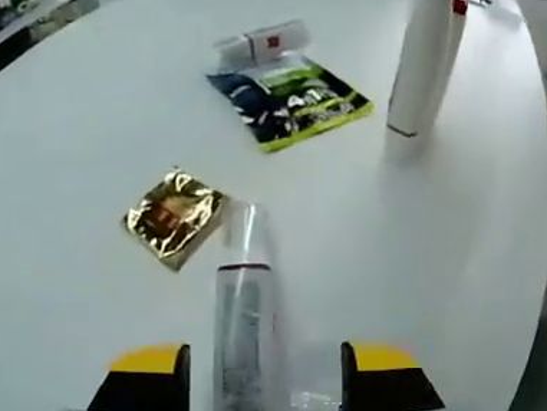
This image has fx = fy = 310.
Input: Who is nearer to the camera, the green packet near x=293, y=99 or the gold sachet near x=175, y=216?
Output: the gold sachet
Input: What width must the gripper clear to close on the gold sachet near x=175, y=216?
Output: 0.060 metres
Input: Give me the range from the camera to the white tabletop near x=55, y=150.
Output: 0.277 metres
